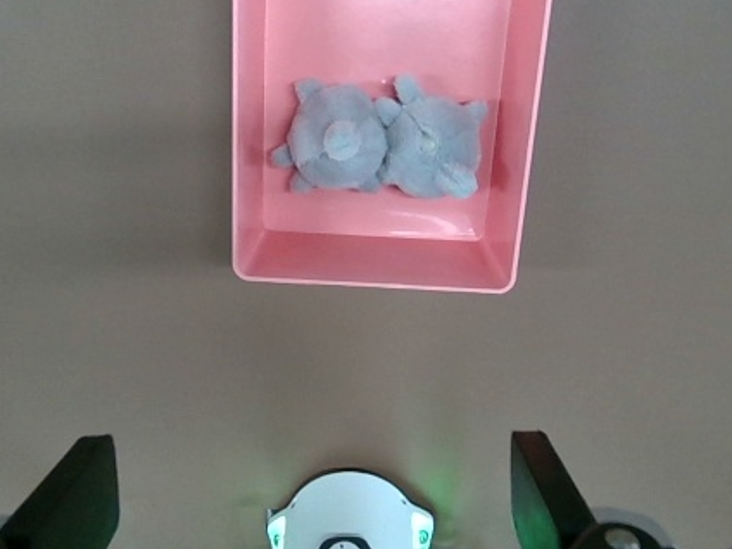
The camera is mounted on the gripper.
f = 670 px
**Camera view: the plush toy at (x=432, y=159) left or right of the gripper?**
It's right for the plush toy at (x=432, y=159).

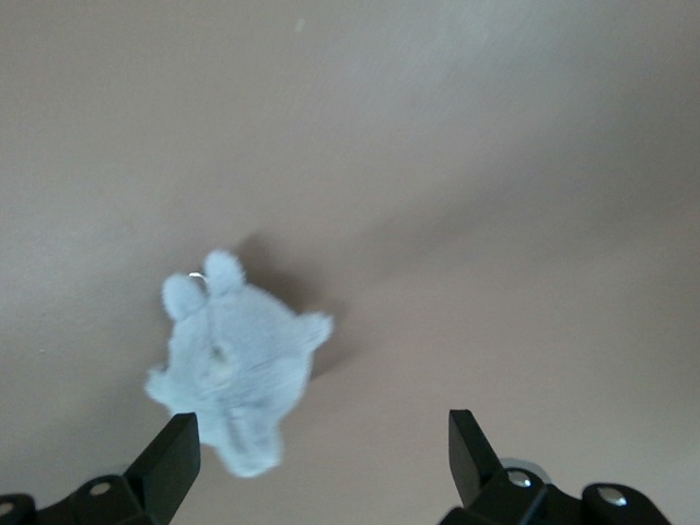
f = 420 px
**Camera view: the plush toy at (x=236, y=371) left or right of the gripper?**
It's left for the plush toy at (x=236, y=371).

